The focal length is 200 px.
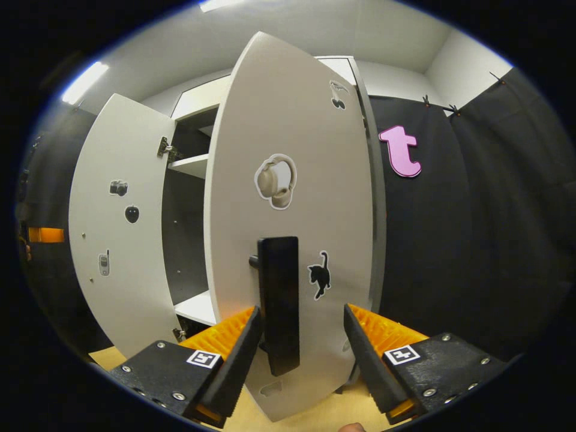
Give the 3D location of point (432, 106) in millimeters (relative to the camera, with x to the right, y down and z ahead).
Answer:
(706, -638, 571)

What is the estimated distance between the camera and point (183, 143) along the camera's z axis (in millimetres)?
491

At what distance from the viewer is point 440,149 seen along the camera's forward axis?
567mm

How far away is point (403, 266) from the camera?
0.598 m

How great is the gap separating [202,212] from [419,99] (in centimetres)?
122.0

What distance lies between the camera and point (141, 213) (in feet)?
1.162

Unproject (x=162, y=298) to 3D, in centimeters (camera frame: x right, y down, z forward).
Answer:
(-34.0, 24.4, 37.4)

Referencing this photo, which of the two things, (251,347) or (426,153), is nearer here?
(251,347)

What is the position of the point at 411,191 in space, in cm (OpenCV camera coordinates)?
(47.3, -11.3, 60.8)

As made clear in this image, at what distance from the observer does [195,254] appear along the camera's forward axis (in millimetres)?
574

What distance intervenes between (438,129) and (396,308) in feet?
3.039

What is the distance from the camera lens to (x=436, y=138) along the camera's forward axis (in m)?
0.571

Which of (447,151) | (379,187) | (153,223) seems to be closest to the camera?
(379,187)

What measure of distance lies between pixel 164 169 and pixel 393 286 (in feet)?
2.931

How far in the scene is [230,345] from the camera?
8.3 centimetres

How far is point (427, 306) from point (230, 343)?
2.815 ft

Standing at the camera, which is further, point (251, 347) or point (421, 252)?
point (421, 252)

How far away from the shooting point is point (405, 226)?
24.01 inches

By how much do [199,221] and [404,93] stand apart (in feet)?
3.936

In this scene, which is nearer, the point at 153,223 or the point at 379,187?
the point at 379,187

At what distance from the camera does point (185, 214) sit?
541mm

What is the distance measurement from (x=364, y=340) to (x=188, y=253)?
0.591 metres

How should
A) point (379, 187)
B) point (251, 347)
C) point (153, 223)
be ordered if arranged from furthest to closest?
point (153, 223), point (379, 187), point (251, 347)
